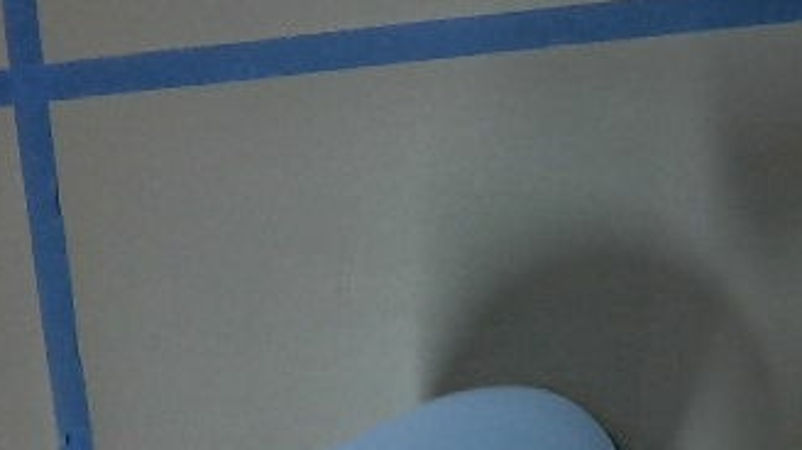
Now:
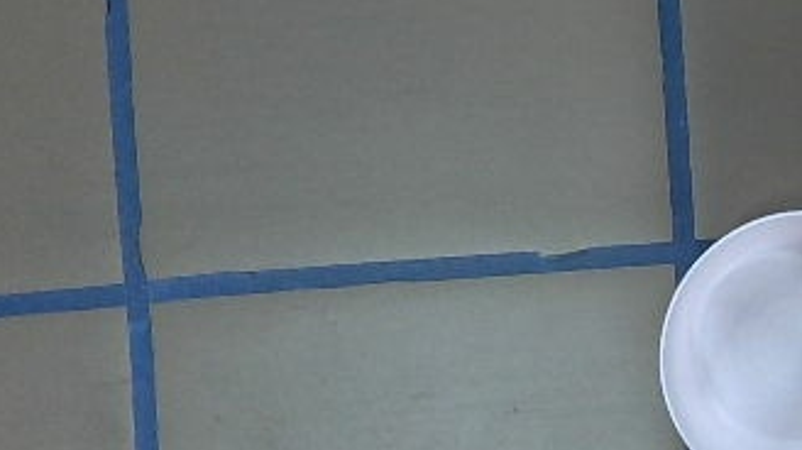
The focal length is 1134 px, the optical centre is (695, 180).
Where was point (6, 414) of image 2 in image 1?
out of view
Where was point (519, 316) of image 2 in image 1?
out of view
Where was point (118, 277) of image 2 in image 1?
out of view
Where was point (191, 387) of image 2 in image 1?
out of view
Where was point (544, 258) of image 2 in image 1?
out of view
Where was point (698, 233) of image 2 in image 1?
out of view
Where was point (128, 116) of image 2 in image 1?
out of view
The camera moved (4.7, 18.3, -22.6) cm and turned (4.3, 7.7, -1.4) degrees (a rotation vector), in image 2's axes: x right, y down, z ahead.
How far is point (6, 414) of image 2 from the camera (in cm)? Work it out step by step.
In image 1: out of view, so can't triangulate
Depth by eye ≈ 50.0 cm
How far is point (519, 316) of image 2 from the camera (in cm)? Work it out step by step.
In image 1: out of view, so can't triangulate
Depth by eye ≈ 50.4 cm
